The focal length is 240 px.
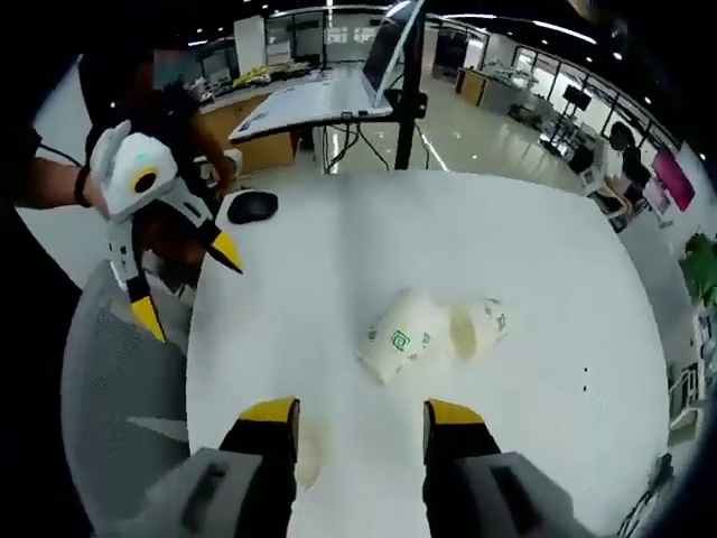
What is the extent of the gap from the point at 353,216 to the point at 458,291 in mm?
205

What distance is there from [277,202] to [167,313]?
26.6 centimetres

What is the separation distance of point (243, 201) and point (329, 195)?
0.523ft

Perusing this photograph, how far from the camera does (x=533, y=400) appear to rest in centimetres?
23.0

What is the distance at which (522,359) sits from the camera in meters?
0.26

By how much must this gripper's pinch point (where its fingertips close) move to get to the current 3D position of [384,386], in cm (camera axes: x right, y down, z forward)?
(1.8, 5.6, 12.3)

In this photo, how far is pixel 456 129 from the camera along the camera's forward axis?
217.8 cm

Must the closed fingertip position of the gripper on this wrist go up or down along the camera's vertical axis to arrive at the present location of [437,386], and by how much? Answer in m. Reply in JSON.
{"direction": "down", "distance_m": 0.060}

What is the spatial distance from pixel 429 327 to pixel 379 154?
1.92 meters

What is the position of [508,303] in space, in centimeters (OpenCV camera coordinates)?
(22.4, 2.3, 30.3)

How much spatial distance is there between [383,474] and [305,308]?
0.23 meters

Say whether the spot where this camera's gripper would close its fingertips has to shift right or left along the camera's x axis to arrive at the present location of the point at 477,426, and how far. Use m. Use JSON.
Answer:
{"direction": "right", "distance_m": 0.038}

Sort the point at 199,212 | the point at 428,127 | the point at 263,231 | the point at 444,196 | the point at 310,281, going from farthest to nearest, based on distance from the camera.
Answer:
the point at 428,127, the point at 444,196, the point at 263,231, the point at 310,281, the point at 199,212

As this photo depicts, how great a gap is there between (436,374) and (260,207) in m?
0.38

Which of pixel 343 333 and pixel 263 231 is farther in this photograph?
pixel 263 231

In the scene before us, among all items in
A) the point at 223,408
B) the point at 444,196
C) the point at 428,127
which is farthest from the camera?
the point at 428,127

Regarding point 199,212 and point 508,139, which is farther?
point 508,139

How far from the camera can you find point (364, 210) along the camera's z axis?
0.39 metres

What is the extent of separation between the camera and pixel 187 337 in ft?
0.96

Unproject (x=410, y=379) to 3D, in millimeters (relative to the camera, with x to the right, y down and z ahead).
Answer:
(59, 106, 255)

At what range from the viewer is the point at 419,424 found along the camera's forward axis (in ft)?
0.75

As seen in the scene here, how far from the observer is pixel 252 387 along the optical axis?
0.24 metres

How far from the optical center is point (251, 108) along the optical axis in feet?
3.50

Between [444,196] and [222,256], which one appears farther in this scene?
[444,196]

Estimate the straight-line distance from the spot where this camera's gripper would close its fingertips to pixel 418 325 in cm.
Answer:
10.6

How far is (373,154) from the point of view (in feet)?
5.65

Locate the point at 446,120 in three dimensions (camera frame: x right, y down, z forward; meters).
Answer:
(1.123, -2.170, 2.317)
